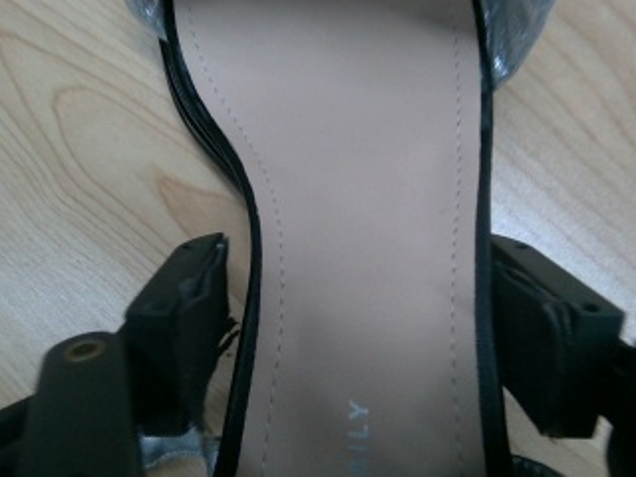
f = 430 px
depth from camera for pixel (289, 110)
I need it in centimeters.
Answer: The depth is 8.9 cm.
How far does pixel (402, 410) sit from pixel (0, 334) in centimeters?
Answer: Just about 11.6 cm.
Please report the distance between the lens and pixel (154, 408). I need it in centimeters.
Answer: I'd say 7.2 cm.
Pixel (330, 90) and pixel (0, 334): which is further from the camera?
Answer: Pixel (0, 334).
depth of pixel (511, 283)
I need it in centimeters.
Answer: I'd say 7.7 cm.
